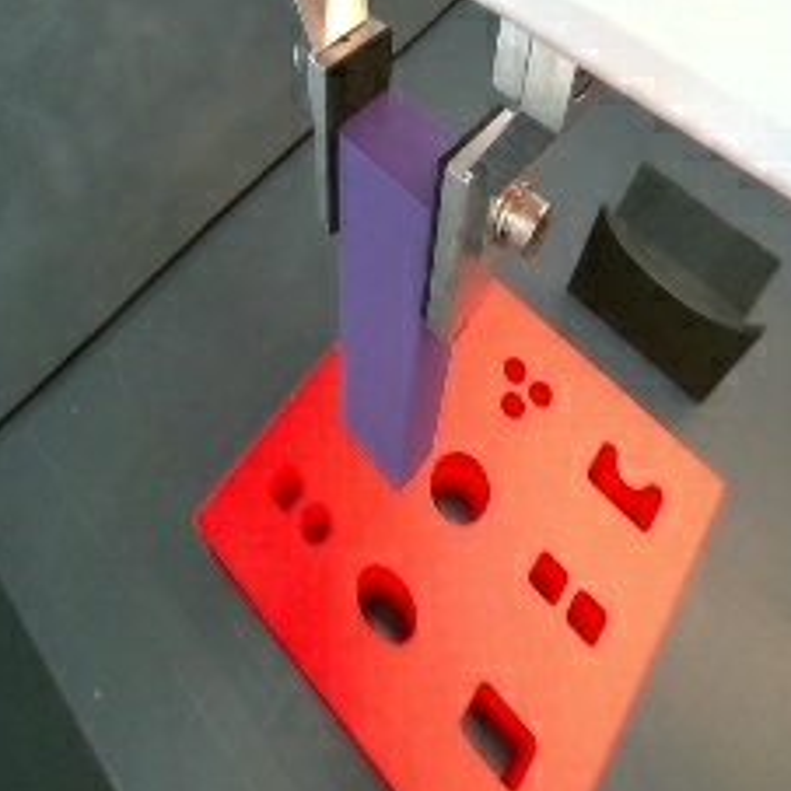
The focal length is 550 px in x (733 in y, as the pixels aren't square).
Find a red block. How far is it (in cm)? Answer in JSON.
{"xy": [488, 628], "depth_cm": 29.7}
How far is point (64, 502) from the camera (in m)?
0.371
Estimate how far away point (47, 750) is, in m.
0.286
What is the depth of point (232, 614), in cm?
34.5
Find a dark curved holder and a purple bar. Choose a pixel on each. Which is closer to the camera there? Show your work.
Dark curved holder: pixel (698, 320), depth ~ 37.3 cm
Purple bar: pixel (390, 365), depth ~ 17.3 cm
Comparison: 17.3 < 37.3
Closer to the camera: purple bar
